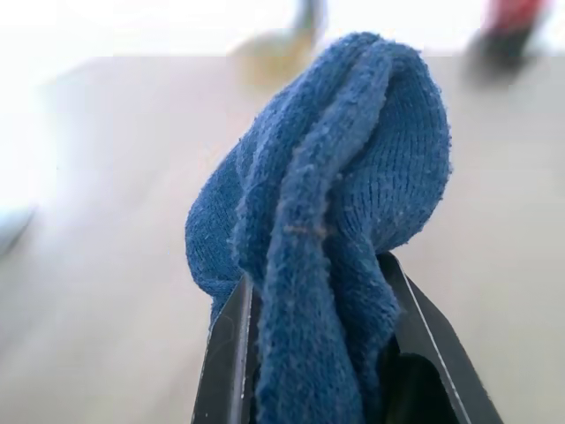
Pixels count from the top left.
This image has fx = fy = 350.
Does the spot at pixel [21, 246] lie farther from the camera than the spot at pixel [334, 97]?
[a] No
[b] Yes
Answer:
[b]
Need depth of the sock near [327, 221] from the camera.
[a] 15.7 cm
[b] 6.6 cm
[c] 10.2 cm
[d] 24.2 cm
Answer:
[b]
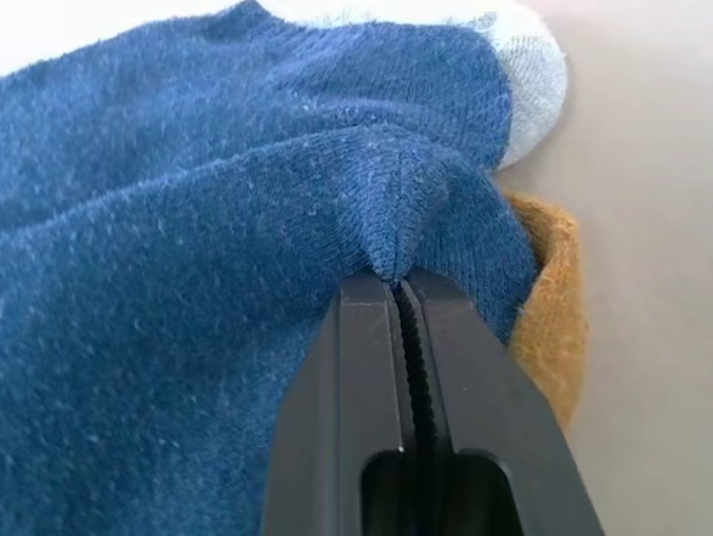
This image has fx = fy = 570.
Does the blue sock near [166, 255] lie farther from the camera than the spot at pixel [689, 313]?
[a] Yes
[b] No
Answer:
[b]
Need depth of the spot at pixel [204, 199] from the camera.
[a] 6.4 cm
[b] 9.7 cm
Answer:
[b]
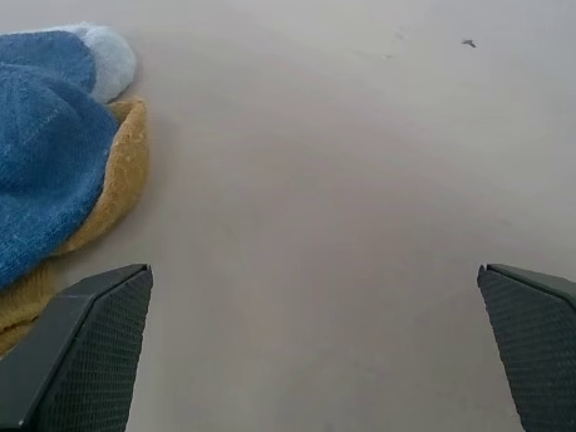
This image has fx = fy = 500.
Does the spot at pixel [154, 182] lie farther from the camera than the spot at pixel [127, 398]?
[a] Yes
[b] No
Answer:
[a]
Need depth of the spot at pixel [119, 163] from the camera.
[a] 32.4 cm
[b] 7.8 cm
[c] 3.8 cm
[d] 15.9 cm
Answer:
[d]
